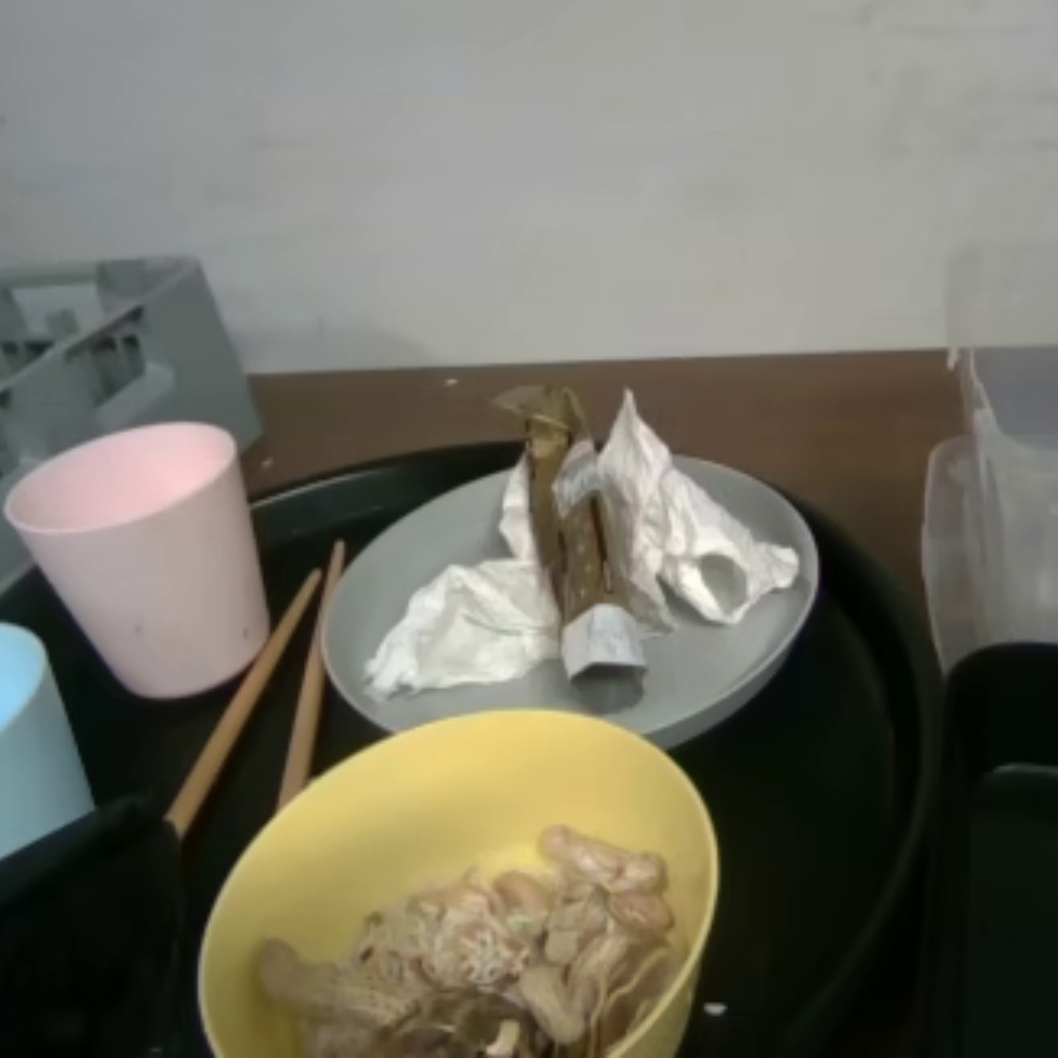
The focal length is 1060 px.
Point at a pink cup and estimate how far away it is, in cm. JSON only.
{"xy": [150, 543], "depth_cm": 35.1}
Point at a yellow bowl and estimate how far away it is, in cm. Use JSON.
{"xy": [439, 803], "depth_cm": 29.7}
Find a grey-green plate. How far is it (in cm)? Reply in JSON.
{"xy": [715, 663], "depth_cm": 37.4}
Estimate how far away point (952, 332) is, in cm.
60.7
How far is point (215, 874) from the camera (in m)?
0.317
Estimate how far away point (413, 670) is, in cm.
37.1
